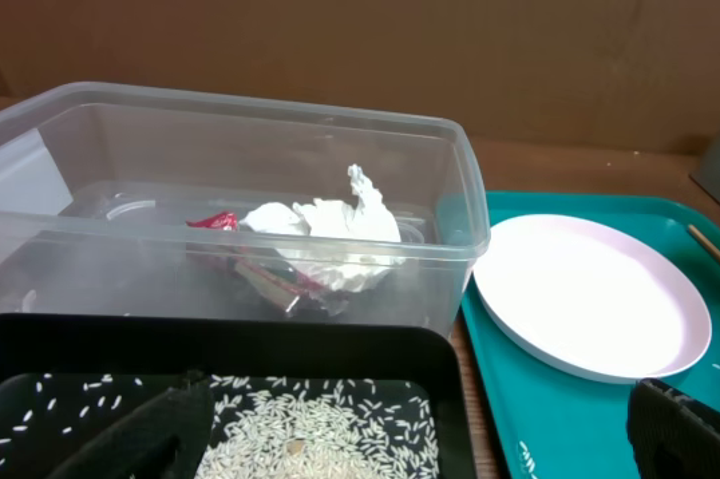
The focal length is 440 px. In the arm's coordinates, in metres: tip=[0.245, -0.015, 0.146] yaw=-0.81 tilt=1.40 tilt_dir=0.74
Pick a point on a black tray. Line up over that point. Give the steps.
Black tray: pixel (151, 348)
Going straight down, the gripper lands: below the image
Offset right in the image: about -0.138 m
Offset up in the image: about 0.106 m
Image right, in the arm's axes = (cos(yaw), sin(yaw)) = (cos(-0.81), sin(-0.81)) = (0.689, -0.724)
Image up, in the arm's axes = (-sin(yaw), cos(yaw)) = (0.724, 0.689)
Move = offset right * image right + offset up * image up = -0.138 * (0.689, -0.724) + 0.106 * (0.724, 0.689) = (-0.018, 0.173) m
New position = tip + move = (0.245, -0.015) + (-0.018, 0.173) = (0.227, 0.158) m
Length of the move = sqrt((-0.018)^2 + 0.173^2) = 0.174 m
Lined up before moving (within 0.02 m)? 0.174 >= 0.02, so no
